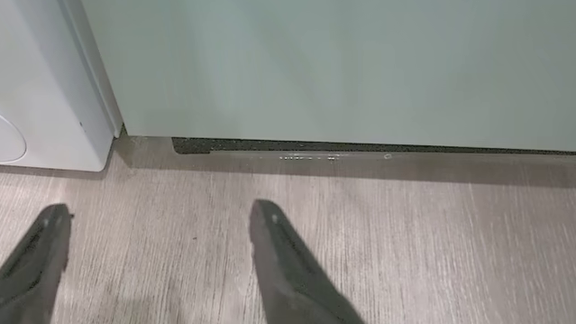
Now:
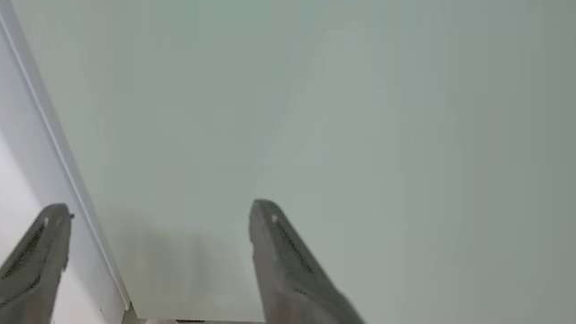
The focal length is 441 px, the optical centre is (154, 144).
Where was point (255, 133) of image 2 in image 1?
out of view
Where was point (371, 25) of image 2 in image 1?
out of view
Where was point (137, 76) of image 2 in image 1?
out of view
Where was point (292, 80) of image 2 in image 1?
out of view
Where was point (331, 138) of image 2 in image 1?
out of view
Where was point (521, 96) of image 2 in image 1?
out of view
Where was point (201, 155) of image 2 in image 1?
out of view
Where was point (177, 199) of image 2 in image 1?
out of view
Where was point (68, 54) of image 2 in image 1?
out of view
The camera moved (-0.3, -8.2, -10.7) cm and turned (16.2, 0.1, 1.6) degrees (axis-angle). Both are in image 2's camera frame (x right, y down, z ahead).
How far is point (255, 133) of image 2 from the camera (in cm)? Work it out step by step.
Match in image 1: out of view, so can't triangulate
Estimated depth ≈ 25.9 cm
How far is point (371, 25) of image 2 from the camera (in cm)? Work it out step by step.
Match in image 1: out of view, so can't triangulate
Estimated depth ≈ 20.7 cm
